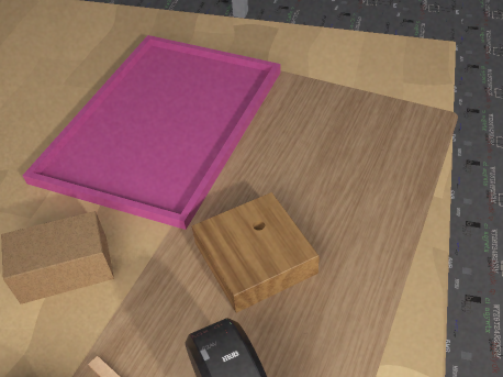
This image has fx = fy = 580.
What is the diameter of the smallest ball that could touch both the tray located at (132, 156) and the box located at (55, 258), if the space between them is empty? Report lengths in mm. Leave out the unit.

31

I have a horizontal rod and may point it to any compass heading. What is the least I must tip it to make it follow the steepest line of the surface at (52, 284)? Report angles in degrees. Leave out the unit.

90

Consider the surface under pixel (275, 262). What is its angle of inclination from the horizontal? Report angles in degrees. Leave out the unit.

0

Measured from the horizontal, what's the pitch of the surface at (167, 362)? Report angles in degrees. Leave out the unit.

0

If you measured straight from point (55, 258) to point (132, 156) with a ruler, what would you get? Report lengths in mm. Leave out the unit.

153

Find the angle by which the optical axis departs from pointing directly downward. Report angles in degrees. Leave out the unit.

43

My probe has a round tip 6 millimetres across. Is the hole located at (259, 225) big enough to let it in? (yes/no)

Yes.

